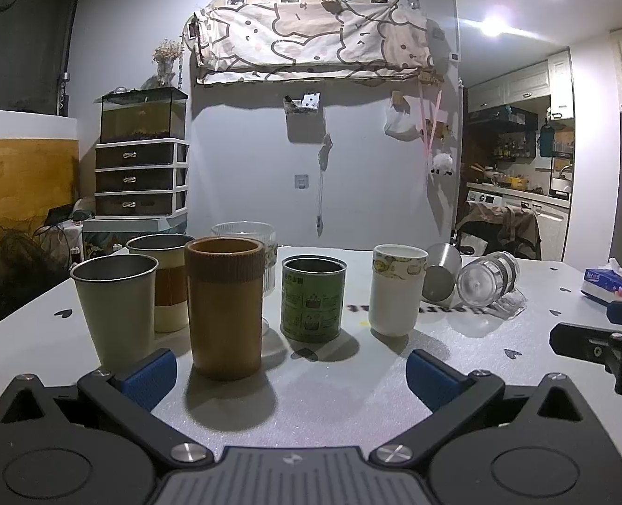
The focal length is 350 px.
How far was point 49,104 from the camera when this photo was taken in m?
1.095

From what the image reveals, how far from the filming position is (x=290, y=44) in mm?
1197

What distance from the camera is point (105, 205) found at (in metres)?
1.138

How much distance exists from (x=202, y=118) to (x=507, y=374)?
4.429 ft

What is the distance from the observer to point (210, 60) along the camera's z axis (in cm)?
118.8

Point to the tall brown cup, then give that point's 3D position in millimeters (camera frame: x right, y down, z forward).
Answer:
(225, 305), at (-72, 45, 285)

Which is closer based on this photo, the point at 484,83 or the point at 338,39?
the point at 338,39

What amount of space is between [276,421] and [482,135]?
386.0 centimetres

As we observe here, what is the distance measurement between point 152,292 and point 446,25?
157.0 centimetres

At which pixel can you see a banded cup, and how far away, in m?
(167, 285), 0.356 m

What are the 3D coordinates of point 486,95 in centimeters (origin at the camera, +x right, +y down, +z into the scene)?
(172.0, -154.4, 284.1)

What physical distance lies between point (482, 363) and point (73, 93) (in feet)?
5.800

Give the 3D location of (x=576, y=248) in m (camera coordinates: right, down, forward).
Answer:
(1.663, -0.050, 1.708)

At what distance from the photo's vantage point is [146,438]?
0.199 ft

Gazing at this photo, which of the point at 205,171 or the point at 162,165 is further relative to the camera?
the point at 205,171

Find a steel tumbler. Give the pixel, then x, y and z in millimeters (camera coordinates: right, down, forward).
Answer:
[115, 305], at (-160, 42, 252)

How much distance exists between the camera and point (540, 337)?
1.315ft

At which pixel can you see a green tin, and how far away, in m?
(312, 299), 0.371 m

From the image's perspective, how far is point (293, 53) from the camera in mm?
1204

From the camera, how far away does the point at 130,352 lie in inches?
10.76
